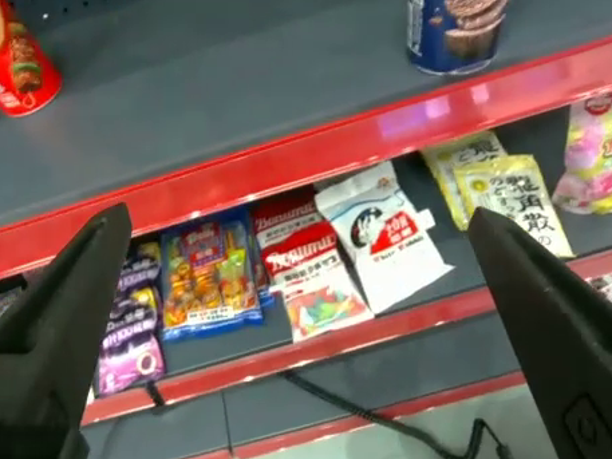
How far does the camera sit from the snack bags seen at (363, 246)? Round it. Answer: Roughly 69 cm from the viewpoint.
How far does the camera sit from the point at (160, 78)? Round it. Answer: Roughly 40 cm from the viewpoint.
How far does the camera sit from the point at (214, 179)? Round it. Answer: Roughly 33 cm from the viewpoint.
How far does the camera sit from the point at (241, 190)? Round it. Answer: Roughly 33 cm from the viewpoint.
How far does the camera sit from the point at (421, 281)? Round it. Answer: Roughly 68 cm from the viewpoint.
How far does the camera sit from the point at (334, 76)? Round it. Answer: Roughly 35 cm from the viewpoint.
